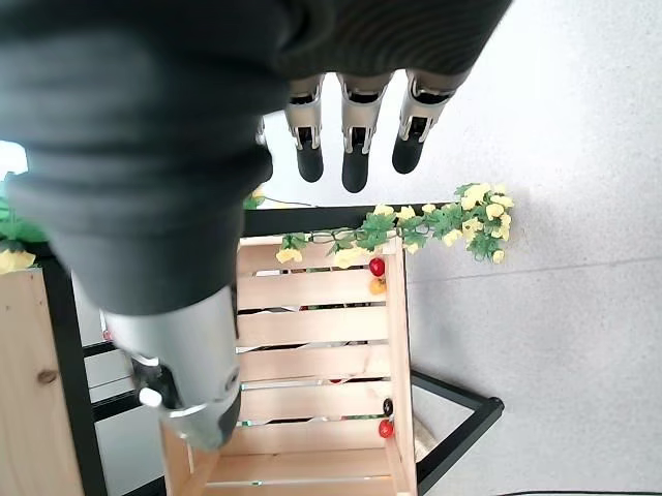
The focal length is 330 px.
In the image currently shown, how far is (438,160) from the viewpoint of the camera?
2.663 ft

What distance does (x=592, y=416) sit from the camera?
0.59 m

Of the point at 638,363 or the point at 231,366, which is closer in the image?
the point at 231,366

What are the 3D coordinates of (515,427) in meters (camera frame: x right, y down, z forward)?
(0.428, 0.350, 0.701)

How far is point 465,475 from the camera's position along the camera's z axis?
31.85 inches

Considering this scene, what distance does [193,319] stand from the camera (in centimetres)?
6.7

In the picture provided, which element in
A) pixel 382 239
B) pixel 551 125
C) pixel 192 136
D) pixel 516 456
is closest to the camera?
pixel 192 136

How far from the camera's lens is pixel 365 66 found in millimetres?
72

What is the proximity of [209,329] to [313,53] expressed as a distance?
0.06 m

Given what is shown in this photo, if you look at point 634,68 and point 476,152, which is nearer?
point 634,68

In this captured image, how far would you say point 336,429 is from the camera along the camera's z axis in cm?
58.1

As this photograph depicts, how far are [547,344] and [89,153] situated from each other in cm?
78.9

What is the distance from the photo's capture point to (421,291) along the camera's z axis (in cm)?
88.3

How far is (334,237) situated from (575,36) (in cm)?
58.9

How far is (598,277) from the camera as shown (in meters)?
0.57

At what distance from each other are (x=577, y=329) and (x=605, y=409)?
14.4 centimetres

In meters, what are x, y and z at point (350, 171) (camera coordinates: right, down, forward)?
(0.019, -0.050, 0.177)

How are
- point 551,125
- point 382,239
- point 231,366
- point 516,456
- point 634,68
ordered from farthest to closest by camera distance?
point 516,456 > point 551,125 > point 634,68 > point 382,239 > point 231,366

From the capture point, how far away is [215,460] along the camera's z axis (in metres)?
0.55

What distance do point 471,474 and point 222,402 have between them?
0.95 metres

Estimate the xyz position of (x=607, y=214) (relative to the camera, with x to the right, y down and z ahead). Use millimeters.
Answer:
(497, -84, 555)

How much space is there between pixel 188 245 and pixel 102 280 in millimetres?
18

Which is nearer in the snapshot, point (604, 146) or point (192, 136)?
point (192, 136)
